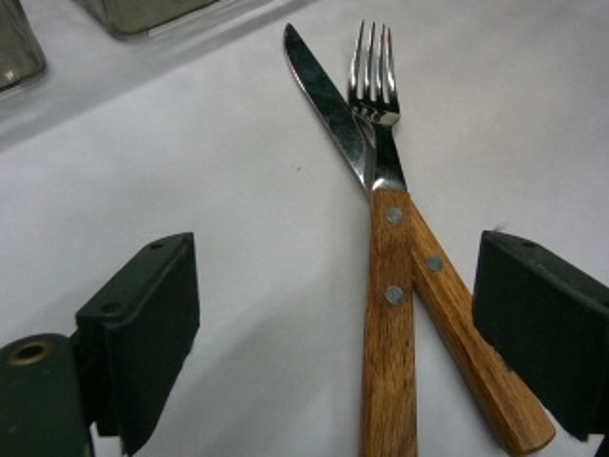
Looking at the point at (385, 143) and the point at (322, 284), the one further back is the point at (385, 143).
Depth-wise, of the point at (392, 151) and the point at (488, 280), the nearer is the point at (488, 280).
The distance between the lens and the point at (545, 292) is 76 millimeters.
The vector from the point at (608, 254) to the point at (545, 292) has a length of 126 millimeters.
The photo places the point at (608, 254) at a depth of 171 millimeters.
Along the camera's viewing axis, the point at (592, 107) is 218 millimeters out.
